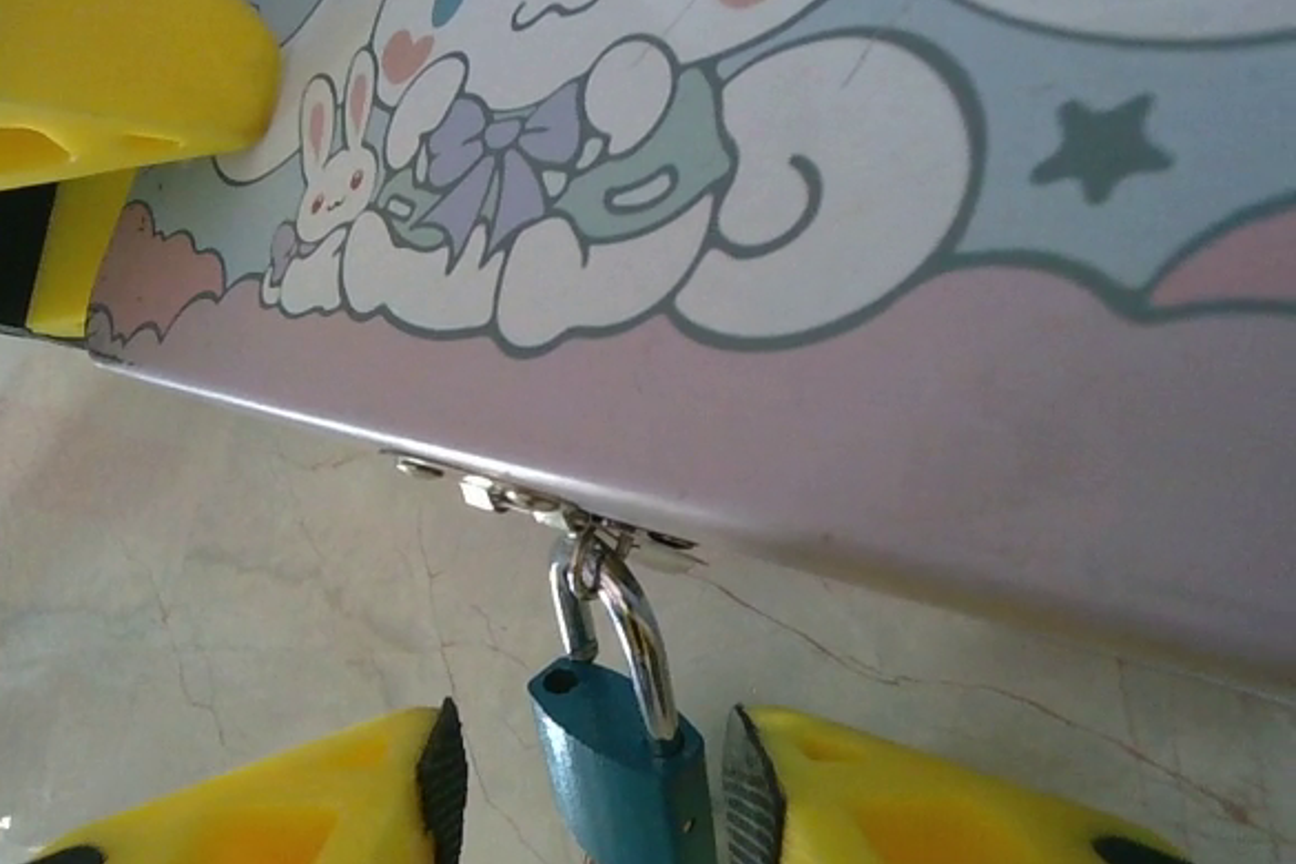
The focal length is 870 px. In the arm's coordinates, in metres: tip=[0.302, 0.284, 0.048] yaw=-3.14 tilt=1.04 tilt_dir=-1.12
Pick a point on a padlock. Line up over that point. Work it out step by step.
Padlock: pixel (621, 765)
Going straight down, the gripper lands at: (643, 757)
Offset right in the image ~ -0.002 m
Offset up in the image ~ -0.001 m
Image right, in the arm's axes = (cos(yaw), sin(yaw)) = (cos(-3.14), sin(-3.14)) = (-1.000, -0.002)
Image up, in the arm's axes = (-sin(yaw), cos(yaw)) = (0.002, -1.000)
Move = offset right * image right + offset up * image up = -0.002 * (-1.000, -0.002) + (-0.001) * (0.002, -1.000) = (0.002, 0.001) m
Goal = tip + move = (0.302, 0.284) + (0.002, 0.001) = (0.304, 0.285) m
Length of the move = sqrt(0.002**2 + 0.001**2) = 0.002 m
Lined up to begin with (within 0.02 m)? 0.002 < 0.02, so yes
